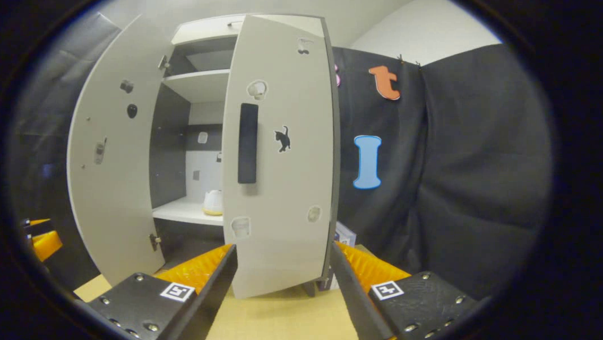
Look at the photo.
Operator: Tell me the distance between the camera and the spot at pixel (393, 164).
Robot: around 93.7 cm
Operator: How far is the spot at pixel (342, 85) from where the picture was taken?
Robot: around 90.5 cm
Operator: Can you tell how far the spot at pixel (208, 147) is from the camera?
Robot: around 65.8 cm
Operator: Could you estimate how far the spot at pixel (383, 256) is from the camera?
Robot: around 103.6 cm
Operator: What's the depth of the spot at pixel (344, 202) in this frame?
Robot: around 93.9 cm
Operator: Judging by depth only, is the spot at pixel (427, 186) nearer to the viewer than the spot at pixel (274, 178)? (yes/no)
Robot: no
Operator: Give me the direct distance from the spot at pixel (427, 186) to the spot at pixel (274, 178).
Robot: around 102.4 cm
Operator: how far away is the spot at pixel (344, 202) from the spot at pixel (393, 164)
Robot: around 37.3 cm
